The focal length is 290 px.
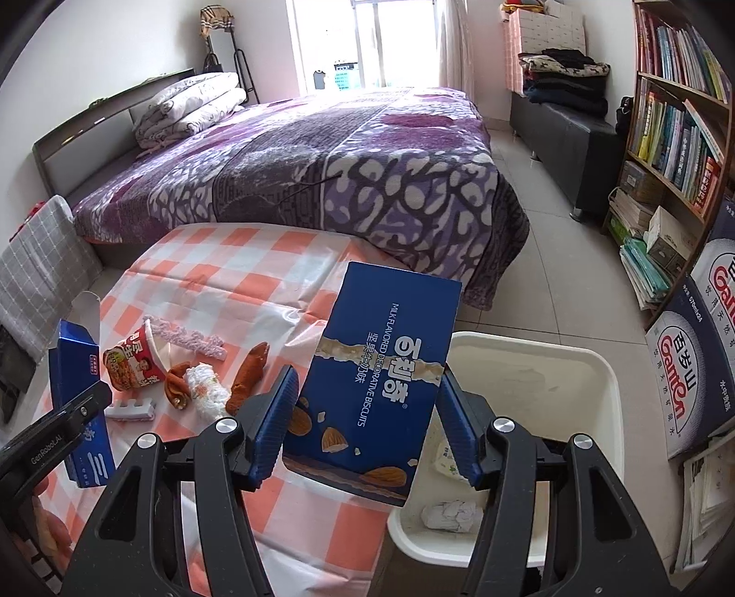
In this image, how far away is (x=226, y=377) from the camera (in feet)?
0.890

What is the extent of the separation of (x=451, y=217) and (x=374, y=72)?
7.581 feet

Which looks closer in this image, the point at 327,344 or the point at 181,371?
the point at 327,344

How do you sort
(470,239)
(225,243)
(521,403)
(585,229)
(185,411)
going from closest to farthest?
(185,411)
(521,403)
(470,239)
(225,243)
(585,229)

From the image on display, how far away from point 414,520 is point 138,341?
0.452m

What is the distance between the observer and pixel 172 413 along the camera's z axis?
0.241 meters

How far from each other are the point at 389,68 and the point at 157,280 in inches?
94.98

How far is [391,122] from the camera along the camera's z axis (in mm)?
570

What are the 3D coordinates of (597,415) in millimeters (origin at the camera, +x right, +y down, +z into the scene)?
(257, 130, 220)

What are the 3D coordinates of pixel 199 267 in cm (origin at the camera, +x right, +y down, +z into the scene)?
(-26.7, -5.0, 39.5)

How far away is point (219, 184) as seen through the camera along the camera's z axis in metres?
0.497

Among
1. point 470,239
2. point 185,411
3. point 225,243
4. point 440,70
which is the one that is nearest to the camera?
point 185,411

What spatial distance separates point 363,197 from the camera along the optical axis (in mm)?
431

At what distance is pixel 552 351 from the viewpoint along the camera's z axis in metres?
0.256

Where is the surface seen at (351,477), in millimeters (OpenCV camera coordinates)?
(-6, 70, 95)

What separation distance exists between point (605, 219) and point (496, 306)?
2.264 ft

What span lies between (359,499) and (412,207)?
379 millimetres

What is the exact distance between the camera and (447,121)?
1.869ft

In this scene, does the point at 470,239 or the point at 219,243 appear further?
the point at 219,243

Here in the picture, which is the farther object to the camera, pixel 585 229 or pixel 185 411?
pixel 585 229

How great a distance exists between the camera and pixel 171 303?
0.355m

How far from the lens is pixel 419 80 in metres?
1.810

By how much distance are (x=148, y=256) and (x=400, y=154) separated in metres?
0.533
